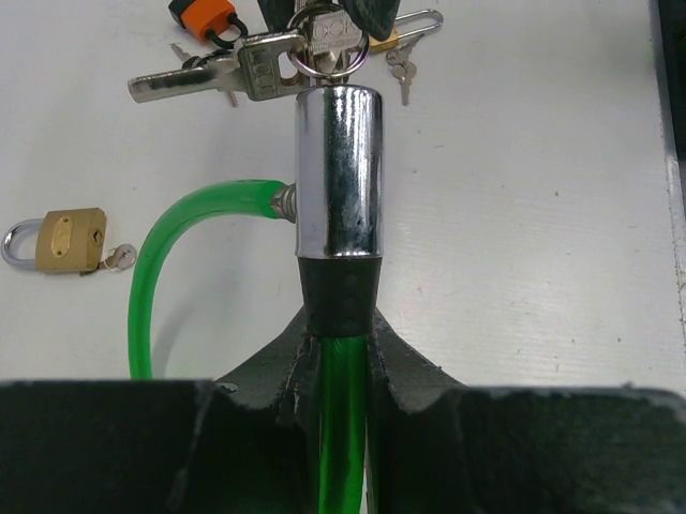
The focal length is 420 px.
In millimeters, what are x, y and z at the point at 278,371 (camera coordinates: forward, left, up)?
(85, 13, -22)

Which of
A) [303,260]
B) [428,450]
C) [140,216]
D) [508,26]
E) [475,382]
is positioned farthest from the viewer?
[508,26]

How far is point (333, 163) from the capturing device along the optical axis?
9.3 centimetres

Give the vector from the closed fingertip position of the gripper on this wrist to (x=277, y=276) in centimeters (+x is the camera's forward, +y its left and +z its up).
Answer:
(14.9, 4.7, 0.7)

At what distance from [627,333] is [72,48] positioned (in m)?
0.514

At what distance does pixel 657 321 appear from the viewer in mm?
272

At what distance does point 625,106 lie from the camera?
1.079ft

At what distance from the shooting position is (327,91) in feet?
0.302

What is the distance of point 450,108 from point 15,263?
35.4 centimetres

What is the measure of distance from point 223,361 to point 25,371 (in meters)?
0.140

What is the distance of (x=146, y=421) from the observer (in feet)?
0.105

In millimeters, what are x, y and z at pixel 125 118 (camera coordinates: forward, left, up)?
(355, 185, 122)

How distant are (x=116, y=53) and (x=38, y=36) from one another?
85 mm

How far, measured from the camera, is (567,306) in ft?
0.915

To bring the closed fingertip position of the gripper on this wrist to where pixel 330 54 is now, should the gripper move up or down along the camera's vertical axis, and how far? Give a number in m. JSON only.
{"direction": "up", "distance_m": 0.065}

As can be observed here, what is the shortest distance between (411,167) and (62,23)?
36.5 centimetres

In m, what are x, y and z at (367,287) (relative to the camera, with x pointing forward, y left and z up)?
(0.100, -0.006, -0.006)

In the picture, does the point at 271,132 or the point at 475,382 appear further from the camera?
the point at 271,132

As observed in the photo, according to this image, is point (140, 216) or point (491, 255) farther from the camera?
point (140, 216)

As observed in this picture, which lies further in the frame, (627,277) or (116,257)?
(116,257)

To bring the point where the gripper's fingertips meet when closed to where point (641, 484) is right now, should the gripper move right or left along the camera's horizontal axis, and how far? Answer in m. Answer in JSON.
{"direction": "right", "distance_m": 0.021}

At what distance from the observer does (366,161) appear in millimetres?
95

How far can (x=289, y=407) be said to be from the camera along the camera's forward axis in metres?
0.069

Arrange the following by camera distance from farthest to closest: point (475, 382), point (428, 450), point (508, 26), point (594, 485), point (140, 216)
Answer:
point (508, 26)
point (140, 216)
point (475, 382)
point (428, 450)
point (594, 485)

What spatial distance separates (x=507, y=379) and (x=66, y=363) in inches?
11.63

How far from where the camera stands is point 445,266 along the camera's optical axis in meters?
0.294

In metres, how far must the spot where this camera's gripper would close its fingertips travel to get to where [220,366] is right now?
0.162
